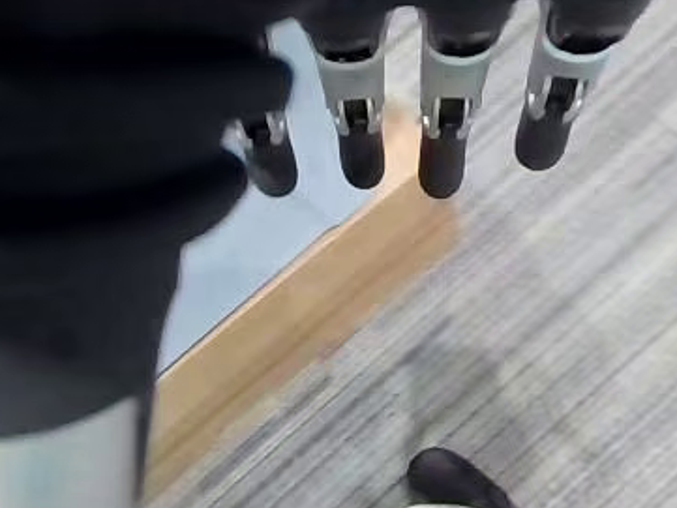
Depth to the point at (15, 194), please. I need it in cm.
5.6
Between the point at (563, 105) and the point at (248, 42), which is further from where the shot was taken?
point at (563, 105)
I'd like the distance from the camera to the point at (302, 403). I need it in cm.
68.3
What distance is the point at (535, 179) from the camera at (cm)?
71.2
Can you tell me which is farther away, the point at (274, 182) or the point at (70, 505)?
point at (274, 182)
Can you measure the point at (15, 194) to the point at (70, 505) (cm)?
4.4
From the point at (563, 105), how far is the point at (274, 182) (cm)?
7.8
